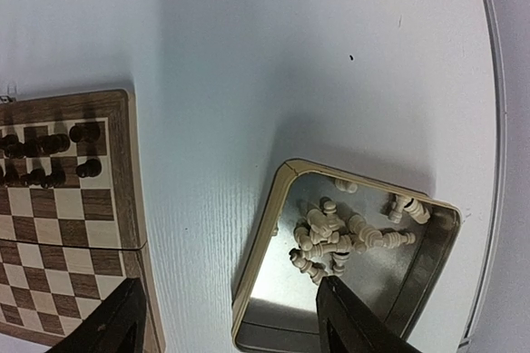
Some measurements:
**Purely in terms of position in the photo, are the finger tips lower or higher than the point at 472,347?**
higher

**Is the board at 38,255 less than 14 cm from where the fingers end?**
no

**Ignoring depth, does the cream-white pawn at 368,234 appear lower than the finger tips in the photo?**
no

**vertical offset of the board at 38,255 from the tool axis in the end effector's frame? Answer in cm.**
down 14.0 cm

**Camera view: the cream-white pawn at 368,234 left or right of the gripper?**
right

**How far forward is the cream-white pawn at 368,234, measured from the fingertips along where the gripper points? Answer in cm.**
about 12.0 cm

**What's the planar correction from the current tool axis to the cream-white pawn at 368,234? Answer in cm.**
right 12.0 cm, then down 9.9 cm

